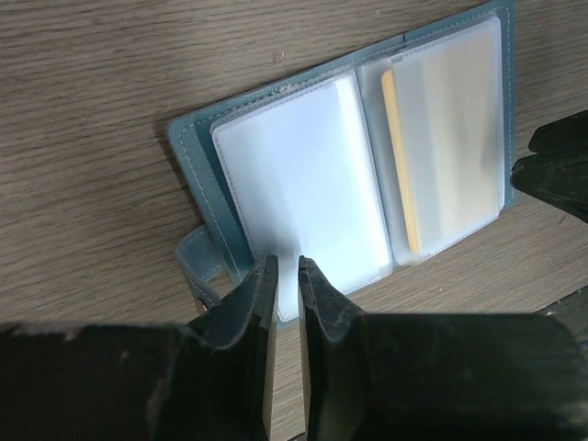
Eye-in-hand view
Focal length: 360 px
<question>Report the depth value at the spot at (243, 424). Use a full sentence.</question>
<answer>The spot at (243, 424) has a depth from the camera of 6.9cm.</answer>
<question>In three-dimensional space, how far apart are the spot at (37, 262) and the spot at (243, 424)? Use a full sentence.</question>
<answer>The distance from the spot at (37, 262) to the spot at (243, 424) is 9.8cm.</answer>
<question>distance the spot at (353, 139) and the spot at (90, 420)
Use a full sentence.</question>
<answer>Measured point to point, the spot at (353, 139) and the spot at (90, 420) are 13.2cm apart.</answer>
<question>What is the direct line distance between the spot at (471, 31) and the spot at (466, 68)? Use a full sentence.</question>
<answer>Taking depth into account, the spot at (471, 31) and the spot at (466, 68) are 1.4cm apart.</answer>
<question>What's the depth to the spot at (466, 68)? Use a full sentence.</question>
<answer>From where the picture was taken, the spot at (466, 68) is about 15.0cm away.</answer>
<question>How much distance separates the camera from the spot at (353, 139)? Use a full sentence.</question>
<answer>The image puts the spot at (353, 139) at a depth of 14.4cm.</answer>
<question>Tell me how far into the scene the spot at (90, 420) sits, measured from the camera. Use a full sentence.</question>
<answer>From the lens, the spot at (90, 420) is about 2.9cm away.</answer>
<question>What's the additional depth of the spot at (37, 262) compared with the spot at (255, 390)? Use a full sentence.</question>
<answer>The camera's distance to the spot at (37, 262) is greater than its distance to the spot at (255, 390) by 5.0cm.</answer>
